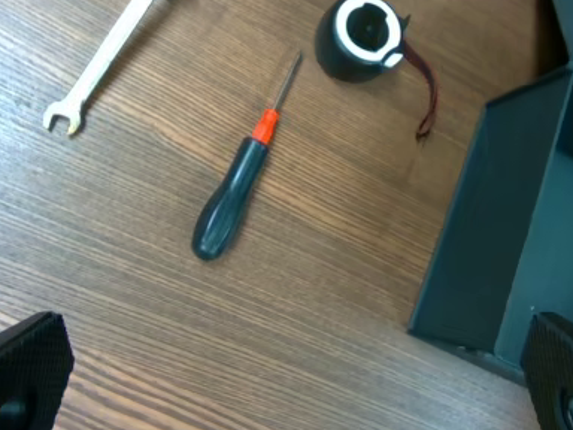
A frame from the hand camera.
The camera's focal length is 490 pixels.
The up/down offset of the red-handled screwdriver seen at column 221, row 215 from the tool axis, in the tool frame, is 77 mm down.
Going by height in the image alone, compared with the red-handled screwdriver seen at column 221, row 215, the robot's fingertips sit lower.
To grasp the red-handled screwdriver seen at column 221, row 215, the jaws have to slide left.
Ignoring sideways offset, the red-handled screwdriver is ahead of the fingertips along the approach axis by 166 mm.
